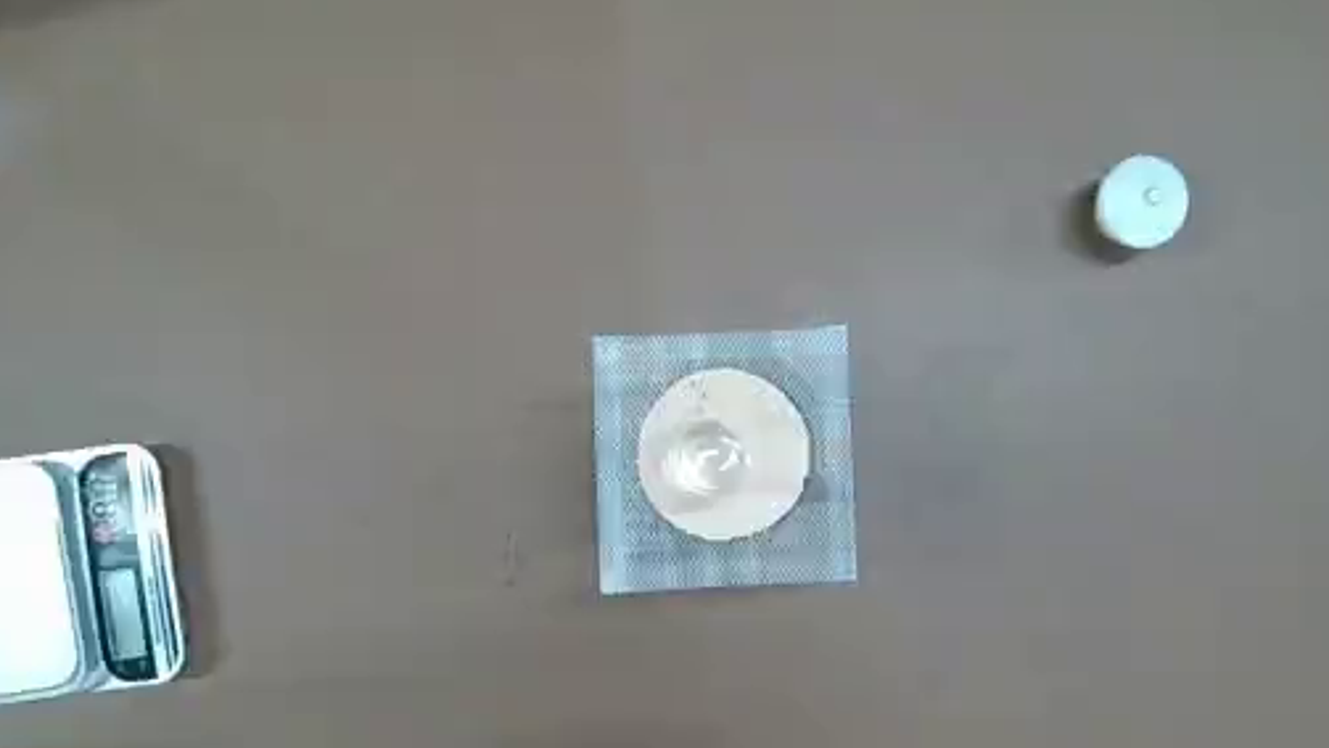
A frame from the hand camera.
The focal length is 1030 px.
Query: When a scanner sweeps this picture from top to bottom, does it reach the round tan disc earlier than the balance?
Result: yes
Query: If a robot mixed up left and right and fetched what it thought was the right one of the balance and the round tan disc in this image, which would it bring, the round tan disc or the balance?
Result: the balance
Query: If someone meant to list the balance and the round tan disc from right to left but mistakenly went left to right, which would they name first, the balance or the round tan disc?
Result: the balance
